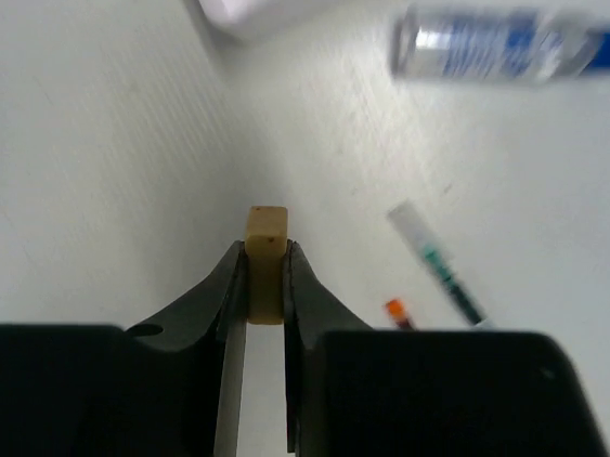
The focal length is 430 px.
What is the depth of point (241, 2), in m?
0.226
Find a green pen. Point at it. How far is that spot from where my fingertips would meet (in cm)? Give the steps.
Where the fingertips would meet: pixel (268, 250), depth ≈ 14.9 cm
Green pen: pixel (441, 265), depth ≈ 25.0 cm
Forward = object depth - fingertip depth = 25.0 - 14.9 = 10.1 cm
Right of the fingertips ≈ 9.8 cm
Down from the fingertips ≈ 2.0 cm
Straight-line distance = √(forward² + right² + down²) = √(10.1² + 9.8² + 2.0²) = 14.2 cm
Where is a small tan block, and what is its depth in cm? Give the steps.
Position in the image: (265, 227)
Opposite edges: (266, 206), (266, 324)
Apparent size = 324 - 206 = 118 px
Actual size ≈ 3.7 cm
Depth = focal length × actual size / apparent size = 430 × 3.7 / 118 = 13.5 cm
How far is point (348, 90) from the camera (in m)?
0.236
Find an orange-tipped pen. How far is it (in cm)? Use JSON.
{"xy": [399, 313], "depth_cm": 25.8}
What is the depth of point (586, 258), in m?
0.248
